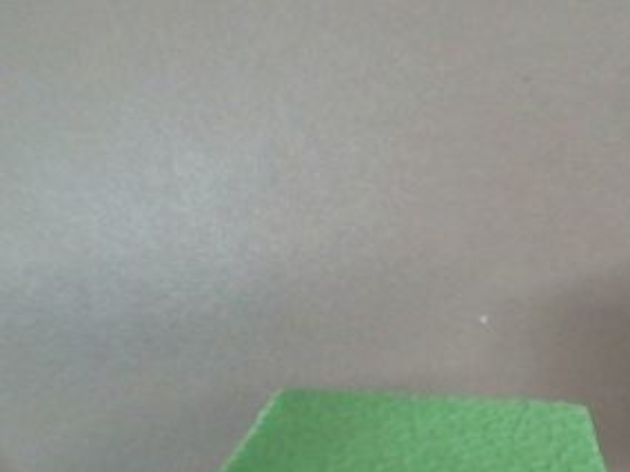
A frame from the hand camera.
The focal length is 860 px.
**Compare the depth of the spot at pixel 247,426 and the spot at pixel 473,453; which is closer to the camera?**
the spot at pixel 473,453

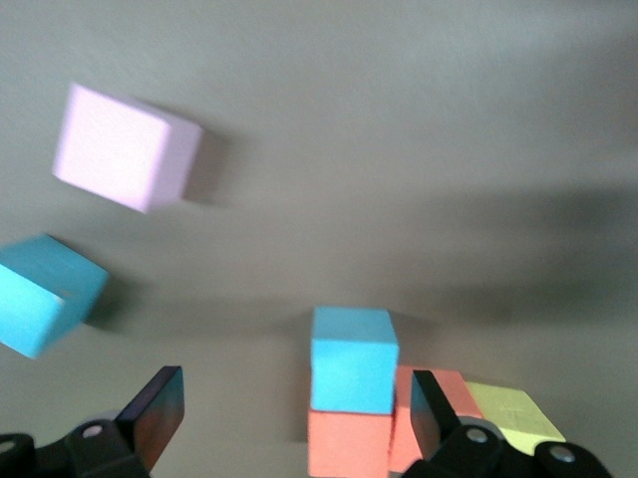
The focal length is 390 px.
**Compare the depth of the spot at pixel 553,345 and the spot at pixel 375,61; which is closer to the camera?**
the spot at pixel 375,61

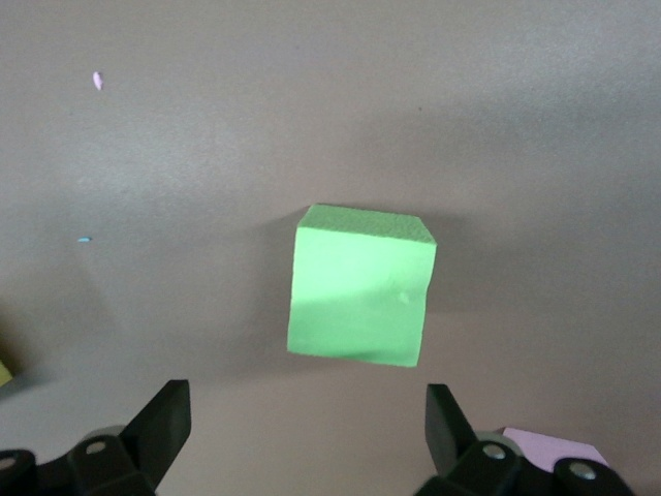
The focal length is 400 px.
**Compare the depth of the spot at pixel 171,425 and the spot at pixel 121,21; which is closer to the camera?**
the spot at pixel 171,425

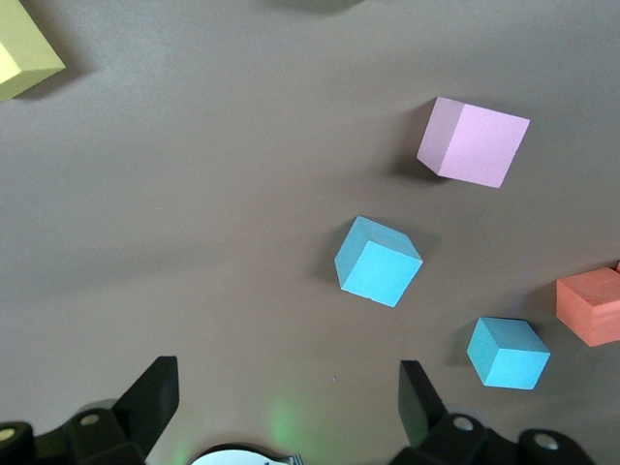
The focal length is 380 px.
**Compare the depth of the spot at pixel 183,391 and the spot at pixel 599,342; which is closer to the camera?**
the spot at pixel 599,342

